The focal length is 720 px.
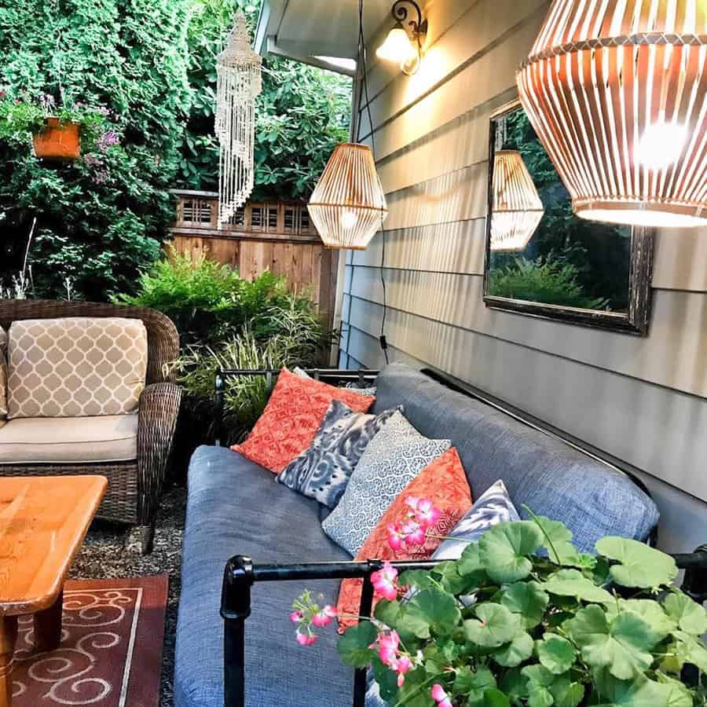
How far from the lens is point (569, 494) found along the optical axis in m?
1.37

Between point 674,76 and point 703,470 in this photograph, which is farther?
point 703,470

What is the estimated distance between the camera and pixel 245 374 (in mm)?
3119

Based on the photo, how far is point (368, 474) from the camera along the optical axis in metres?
1.92

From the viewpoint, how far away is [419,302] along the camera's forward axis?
10.1ft

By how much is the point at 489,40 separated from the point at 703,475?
160 cm

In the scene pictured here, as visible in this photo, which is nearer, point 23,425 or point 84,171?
point 23,425

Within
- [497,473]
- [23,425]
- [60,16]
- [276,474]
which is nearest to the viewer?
[497,473]

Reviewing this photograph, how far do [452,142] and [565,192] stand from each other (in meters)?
1.01

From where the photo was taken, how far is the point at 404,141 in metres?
3.41

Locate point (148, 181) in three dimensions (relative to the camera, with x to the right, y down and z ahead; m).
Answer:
(-1.62, -1.36, 5.70)

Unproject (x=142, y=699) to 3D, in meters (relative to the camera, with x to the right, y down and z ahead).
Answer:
(-0.56, 0.92, 1.92)

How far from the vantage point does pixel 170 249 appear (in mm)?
5664

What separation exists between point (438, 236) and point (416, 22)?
3.25 ft

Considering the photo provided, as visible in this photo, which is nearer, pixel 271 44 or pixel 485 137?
pixel 485 137

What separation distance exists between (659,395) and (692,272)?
25cm

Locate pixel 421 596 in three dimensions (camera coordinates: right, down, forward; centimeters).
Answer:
(8, 28, 82)

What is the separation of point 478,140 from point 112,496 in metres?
1.96

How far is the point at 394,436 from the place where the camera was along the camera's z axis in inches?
78.9

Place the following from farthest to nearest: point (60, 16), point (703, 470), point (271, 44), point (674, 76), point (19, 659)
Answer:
point (60, 16) > point (271, 44) > point (19, 659) > point (703, 470) > point (674, 76)

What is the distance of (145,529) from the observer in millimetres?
2891

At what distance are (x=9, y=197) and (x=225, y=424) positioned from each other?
3.00 metres

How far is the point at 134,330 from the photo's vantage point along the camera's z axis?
339 cm
